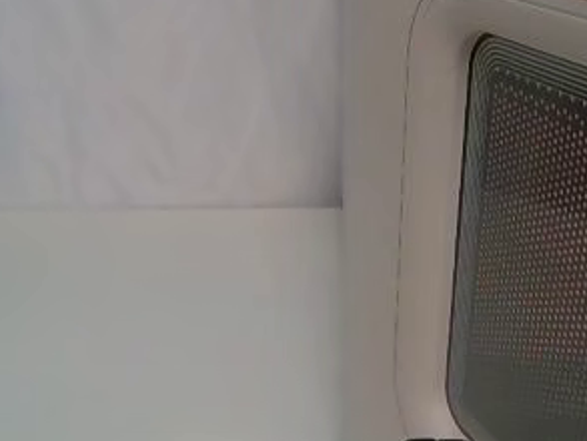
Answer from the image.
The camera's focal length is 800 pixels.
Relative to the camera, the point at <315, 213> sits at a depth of 0.568 meters.
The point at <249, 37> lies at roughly 0.528 meters from the camera.
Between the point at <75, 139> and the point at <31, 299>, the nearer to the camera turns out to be the point at <31, 299>.
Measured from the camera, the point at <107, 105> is 0.548 meters away.
